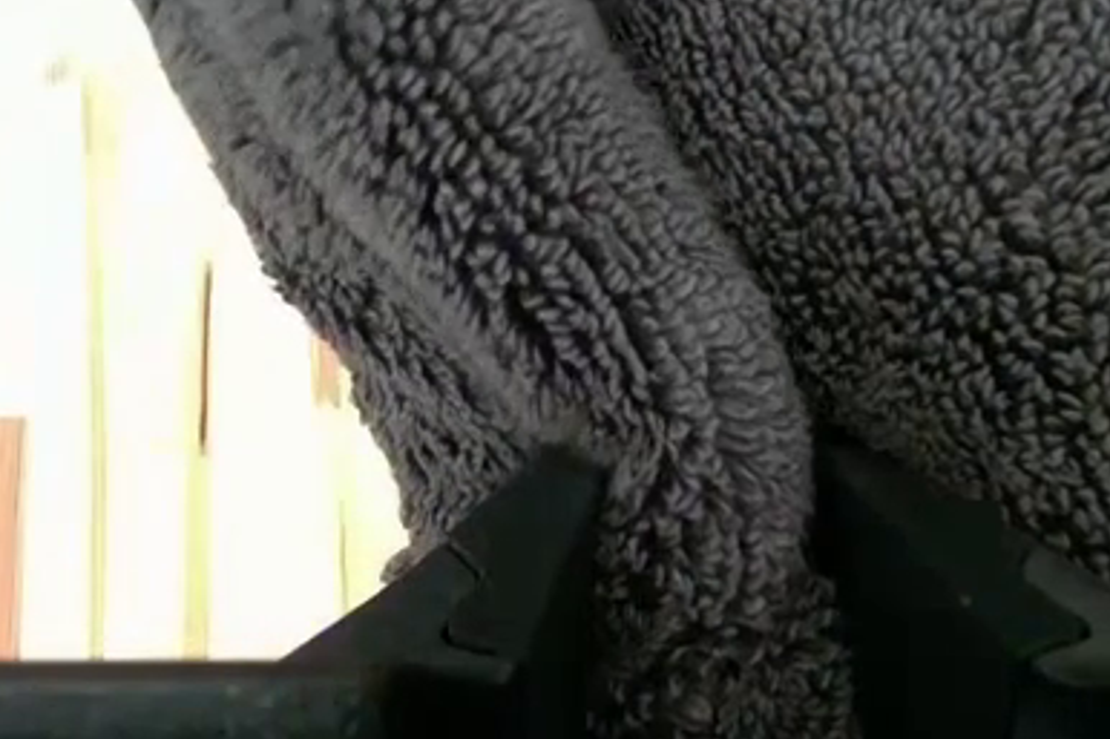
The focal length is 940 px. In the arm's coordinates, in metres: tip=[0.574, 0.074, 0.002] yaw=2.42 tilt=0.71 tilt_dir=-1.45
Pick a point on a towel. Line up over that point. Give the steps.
Towel: pixel (705, 478)
Where the gripper would land: (723, 467)
Offset right in the image ≈ 0.008 m
Offset up in the image ≈ 0.000 m
Image right, in the arm's axes = (cos(yaw), sin(yaw)) = (cos(2.42), sin(2.42)) = (-0.751, 0.661)
Image up, in the arm's axes = (-sin(yaw), cos(yaw)) = (-0.661, -0.751)
Move = offset right × image right + offset up × image up = 0.008 × (-0.751, 0.661) + 0.000 × (-0.661, -0.751) = (-0.006, 0.005) m
Goal = tip + move = (0.574, 0.074) + (-0.006, 0.005) = (0.568, 0.079) m
Distance to move = √((-0.006)² + 0.005²) = 0.008 m
Lined up to begin with (within 0.02 m)? 0.008 < 0.02, so yes
